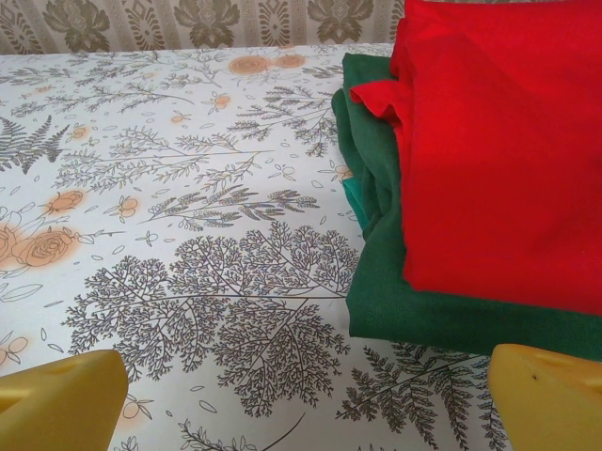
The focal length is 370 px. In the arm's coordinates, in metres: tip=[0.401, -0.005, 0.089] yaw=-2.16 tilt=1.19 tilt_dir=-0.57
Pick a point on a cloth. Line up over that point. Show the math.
Cloth: pixel (388, 310)
Spot straight below the gripper: (315, 437)
Gap right in the picture ≈ 0.031 m
Gap up in the picture ≈ 0.036 m
Picture right, in the arm's axes = (cos(yaw), sin(yaw)) = (cos(-2.16), sin(-2.16)) = (-0.556, -0.831)
Picture up, in the arm's axes = (-sin(yaw), cos(yaw)) = (0.831, -0.556)
Move = gap right × picture right + gap up × picture up = 0.031 × (-0.556, -0.831) + 0.036 × (0.831, -0.556) = (0.013, -0.046) m
New position = tip + move = (0.401, -0.005) + (0.013, -0.046) = (0.414, -0.051) m
Length of the move = √(0.013² + (-0.046)²) = 0.048 m
Lined up to begin with (within 0.02 m)? 0.048 ≥ 0.02, so no
